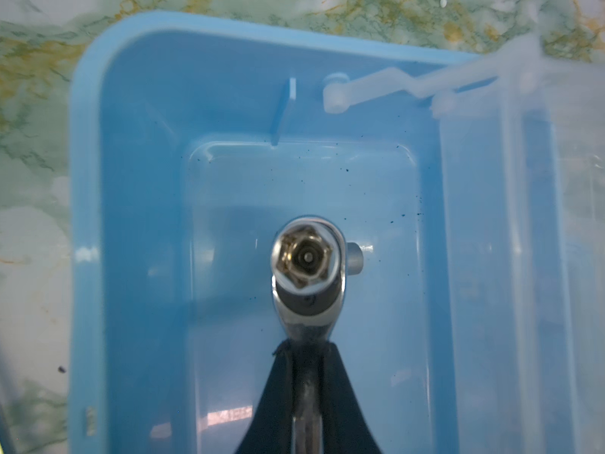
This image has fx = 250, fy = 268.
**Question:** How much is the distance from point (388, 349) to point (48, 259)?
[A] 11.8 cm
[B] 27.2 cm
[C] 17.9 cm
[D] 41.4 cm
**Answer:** C

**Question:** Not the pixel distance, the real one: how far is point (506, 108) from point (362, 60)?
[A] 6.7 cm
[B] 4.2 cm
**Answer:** B

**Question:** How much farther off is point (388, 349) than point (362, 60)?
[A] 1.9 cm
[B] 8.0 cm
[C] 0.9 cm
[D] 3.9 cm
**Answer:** B

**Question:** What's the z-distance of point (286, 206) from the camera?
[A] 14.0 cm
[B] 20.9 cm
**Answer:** A

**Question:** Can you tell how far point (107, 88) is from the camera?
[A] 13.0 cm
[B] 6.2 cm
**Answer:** B

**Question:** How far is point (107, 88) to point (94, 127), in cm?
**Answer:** 1.0 cm

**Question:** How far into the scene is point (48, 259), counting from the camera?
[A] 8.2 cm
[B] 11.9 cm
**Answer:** B

